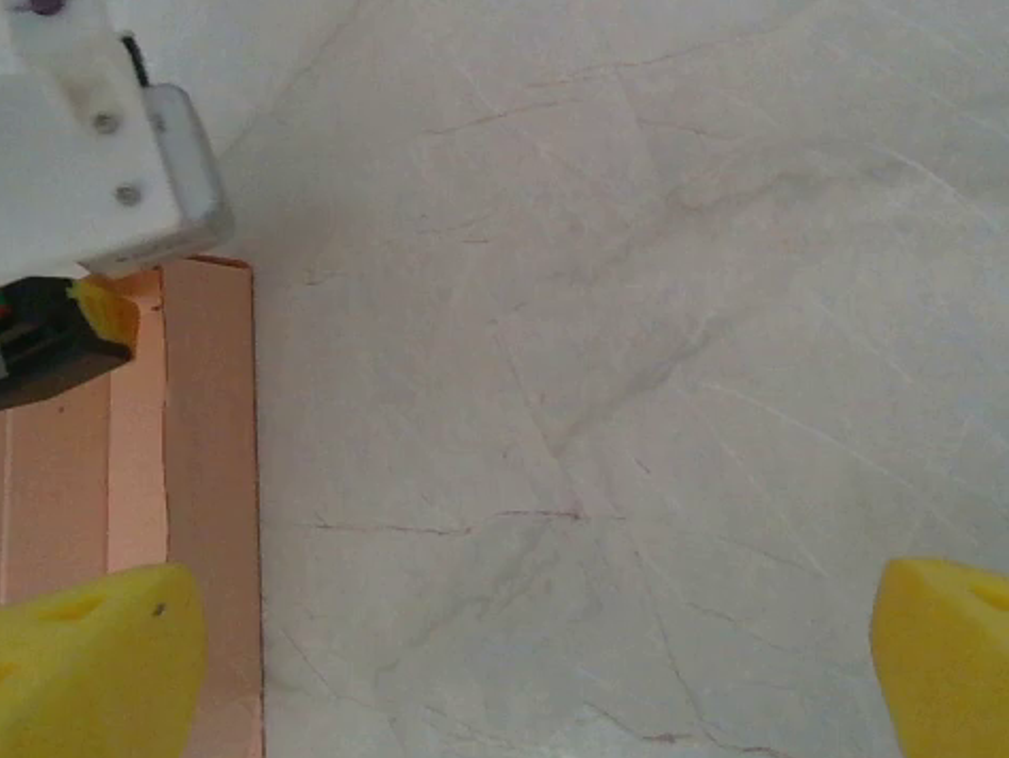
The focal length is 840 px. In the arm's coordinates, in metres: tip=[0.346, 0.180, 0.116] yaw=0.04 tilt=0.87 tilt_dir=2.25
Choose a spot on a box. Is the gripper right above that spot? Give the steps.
Box: pixel (75, 488)
Where the gripper would land: (821, 536)
Error right in the image ≈ -0.294 m
Error up in the image ≈ 0.008 m
Image right, in the arm's axes = (cos(yaw), sin(yaw)) = (cos(0.04), sin(0.04)) = (0.999, 0.040)
Image up, in the arm's axes = (-sin(yaw), cos(yaw)) = (-0.040, 0.999)
Move = error right * image right + error up * image up = -0.294 * (0.999, 0.040) + 0.008 * (-0.040, 0.999) = (-0.294, -0.004) m
Goal = tip + move = (0.346, 0.180) + (-0.294, -0.004) = (0.052, 0.176) m
Distance to move = sqrt((-0.294)^2 + (-0.004)^2) = 0.294 m
Lined up (within 0.02 m)? 0.294 >= 0.02, so no
